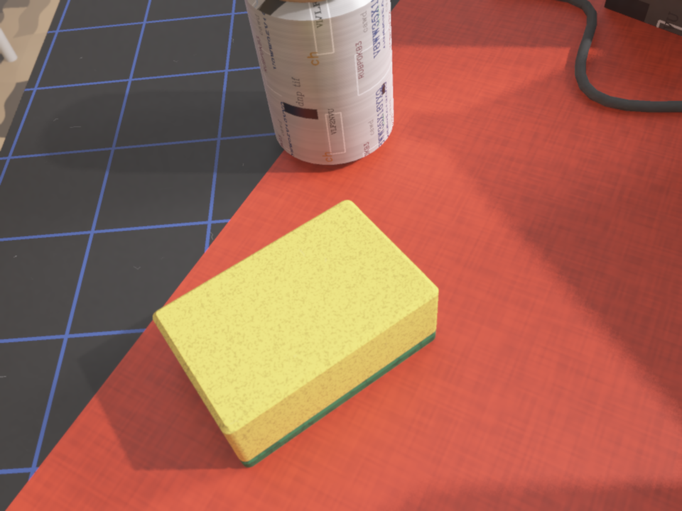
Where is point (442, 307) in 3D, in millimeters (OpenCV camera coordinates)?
(44, 22, 278)

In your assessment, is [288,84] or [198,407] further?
[288,84]

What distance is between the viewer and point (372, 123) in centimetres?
31.5

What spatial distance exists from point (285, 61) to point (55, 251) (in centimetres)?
14.6

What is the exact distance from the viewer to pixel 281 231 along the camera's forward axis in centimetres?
31.1

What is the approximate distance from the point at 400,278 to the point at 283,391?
6.1 centimetres

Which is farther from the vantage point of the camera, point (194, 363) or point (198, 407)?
point (198, 407)

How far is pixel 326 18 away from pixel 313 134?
0.208 ft

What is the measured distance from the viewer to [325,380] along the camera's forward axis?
0.232 m

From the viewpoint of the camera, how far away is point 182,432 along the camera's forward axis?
25.5cm

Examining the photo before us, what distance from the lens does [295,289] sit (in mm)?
245

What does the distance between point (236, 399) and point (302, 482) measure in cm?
4.5

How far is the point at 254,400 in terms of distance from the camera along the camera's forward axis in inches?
8.66

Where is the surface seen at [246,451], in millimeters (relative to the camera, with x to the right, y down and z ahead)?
(-34, 70, 231)

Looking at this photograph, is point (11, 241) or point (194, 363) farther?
point (11, 241)

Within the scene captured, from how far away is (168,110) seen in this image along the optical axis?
372 mm

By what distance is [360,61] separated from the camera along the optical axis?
0.282m
